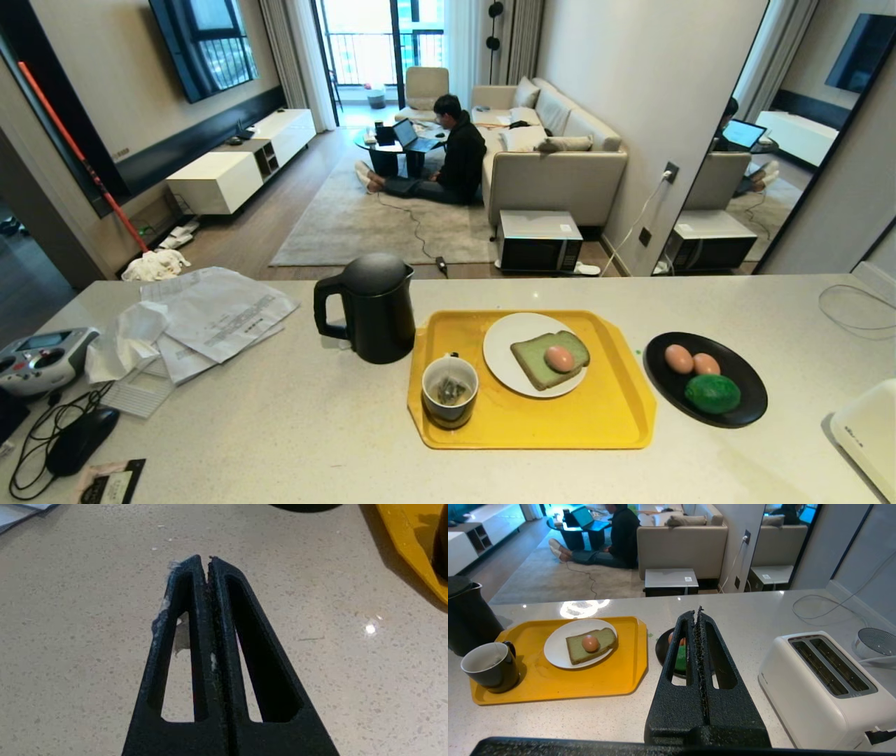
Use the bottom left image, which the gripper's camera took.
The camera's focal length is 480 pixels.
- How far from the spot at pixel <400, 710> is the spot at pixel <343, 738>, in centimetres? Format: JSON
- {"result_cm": 5.8}
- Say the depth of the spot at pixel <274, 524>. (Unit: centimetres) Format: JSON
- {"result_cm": 56.1}
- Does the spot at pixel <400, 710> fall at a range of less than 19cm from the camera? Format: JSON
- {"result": false}
